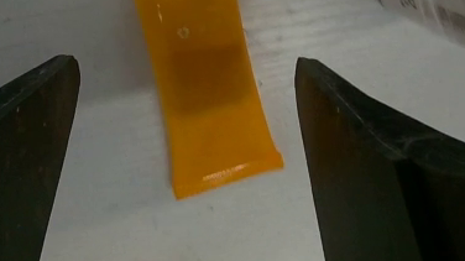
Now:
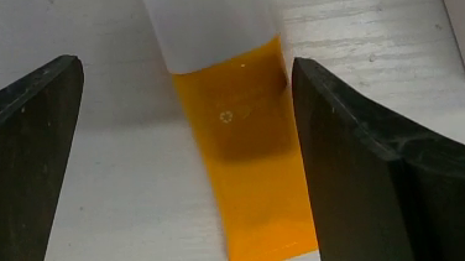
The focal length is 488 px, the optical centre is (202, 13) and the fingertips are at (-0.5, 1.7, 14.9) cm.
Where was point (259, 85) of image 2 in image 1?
[214, 6]
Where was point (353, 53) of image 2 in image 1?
out of view
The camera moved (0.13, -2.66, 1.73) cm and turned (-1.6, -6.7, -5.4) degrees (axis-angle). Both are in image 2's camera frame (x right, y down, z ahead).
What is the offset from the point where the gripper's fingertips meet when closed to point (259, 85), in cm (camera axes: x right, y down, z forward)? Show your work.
In image 1: (214, 6)
Lens distortion: small
Corrected for the turn = (214, 6) rotated by (1.6, 6.7, 5.4) degrees = (273, -4)
Disparity in y = -4 - 85 = -89 px
Pixels from centre = -4 - 13 = -17 px
Depth = (focal length * move down - pixels from centre * move ahead) / disparity = (488 * (-2.66) - (-17) * 1.73) / (-89) = (-1298.08 - (-29.41)) / (-89) = -1268.67 / (-89) = 14.3 cm
Right of the camera = (x - centre x) * depth / focal length = (259 - 202) * 14.3 / 488 = 1.7 cm
Down from the camera = (y - centre y) * depth / focal length = (85 - 13) * 14.3 / 488 = 2.1 cm
Offset = (right, down, depth) - fingertips = (1.7, 2.1, 14.3) - (-0.5, 1.7, 14.9) = (2.2, 0.4, -0.6) cm
Between the fingers? maybe
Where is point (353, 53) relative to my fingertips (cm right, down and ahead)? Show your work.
In image 1: out of view, so can't triangulate
Depth ~ 16.7 cm
Right of the camera = (x - centre x) * depth / focal length = (353 - 202) * 16.7 / 488 = 5.2 cm
Down from the camera = (y - centre y) * depth / focal length = (53 - 13) * 16.7 / 488 = 1.4 cm
Offset = (right, down, depth) - fingertips = (5.2, 1.4, 16.7) - (-0.5, 1.7, 14.9) = (5.7, -0.3, 1.8) cm
Between the fingers? no
